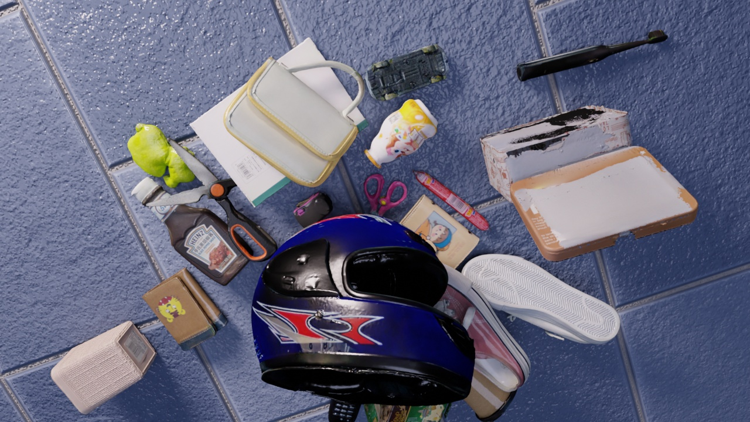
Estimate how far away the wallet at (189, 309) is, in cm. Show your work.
Edge pixels: (163, 280), (208, 338)
True span across the line of sight ≈ 11.7 cm
Span in the image = √((208 - 163)² + (338 - 280)²) = 73 px
Focal length ≈ 540 px
Distance from the camera = focal length × true span / span in the image = 540 × 11.7 / 73 = 86.5 cm
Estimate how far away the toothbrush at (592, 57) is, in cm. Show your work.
Edge pixels: (516, 73), (668, 36)
True span across the line of sight ≈ 22.1 cm
Span in the image = √((668 - 516)² + (73 - 36)²) = 156 px
Distance from the camera = focal length × true span / span in the image = 540 × 22.1 / 156 = 76.5 cm
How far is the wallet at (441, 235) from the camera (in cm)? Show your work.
Edge pixels: (411, 208), (467, 256)
True span across the line of sight ≈ 11.5 cm
Span in the image = √((467 - 411)² + (256 - 208)²) = 74 px
Distance from the camera = focal length × true span / span in the image = 540 × 11.5 / 74 = 83.9 cm
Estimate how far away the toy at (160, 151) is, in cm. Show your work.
Edge pixels: (139, 123), (184, 182)
True span across the line of sight ≈ 11.0 cm
Span in the image = √((184 - 139)² + (182 - 123)²) = 74 px
Distance from the camera = focal length × true span / span in the image = 540 × 11.0 / 74 = 80.3 cm
